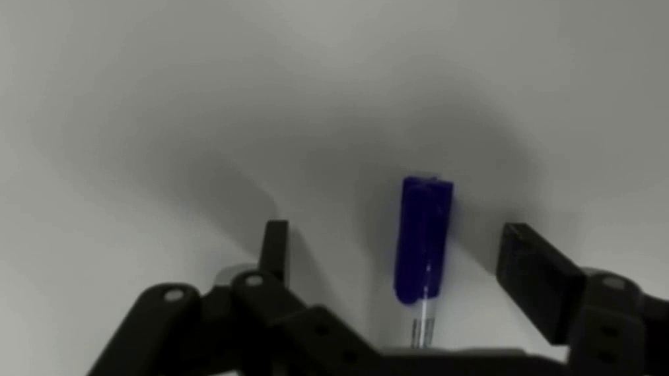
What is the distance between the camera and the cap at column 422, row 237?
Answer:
Close to 15.3 cm.
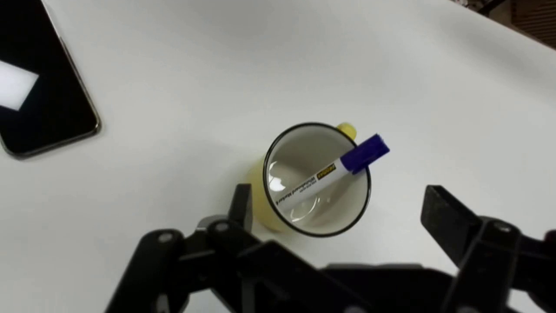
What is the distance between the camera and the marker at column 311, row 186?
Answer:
Close to 28.2 cm.
